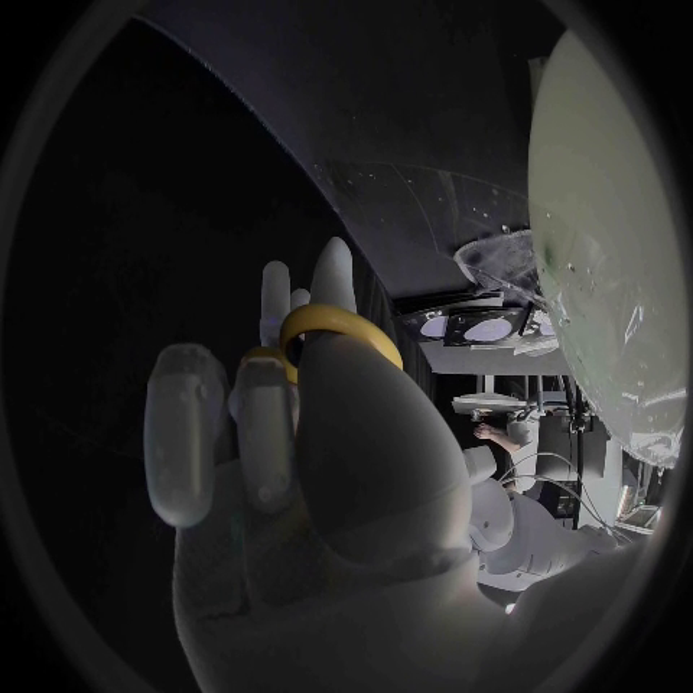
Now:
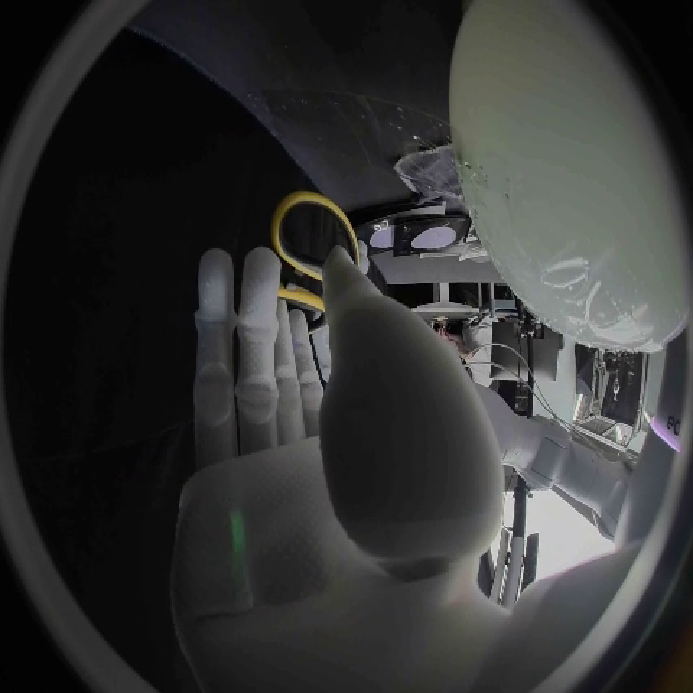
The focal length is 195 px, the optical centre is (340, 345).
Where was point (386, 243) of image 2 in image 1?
[437, 332]
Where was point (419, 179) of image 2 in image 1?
[479, 269]
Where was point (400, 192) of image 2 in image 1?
[457, 282]
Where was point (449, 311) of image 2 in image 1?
[494, 403]
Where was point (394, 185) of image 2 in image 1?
[452, 274]
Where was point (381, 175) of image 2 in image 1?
[440, 263]
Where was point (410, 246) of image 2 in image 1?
[463, 337]
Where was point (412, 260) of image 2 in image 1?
[462, 351]
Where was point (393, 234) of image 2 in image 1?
[445, 324]
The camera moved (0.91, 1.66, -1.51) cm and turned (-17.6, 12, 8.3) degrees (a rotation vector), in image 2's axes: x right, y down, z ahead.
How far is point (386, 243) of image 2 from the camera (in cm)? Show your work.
Match in image 1: (437, 332)
Lens distortion: too large to triangulate
Depth by eye ≈ 38.4 cm
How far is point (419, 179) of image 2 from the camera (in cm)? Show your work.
Match in image 1: (479, 269)
Lens distortion: too large to triangulate
Depth by eye ≈ 20.3 cm
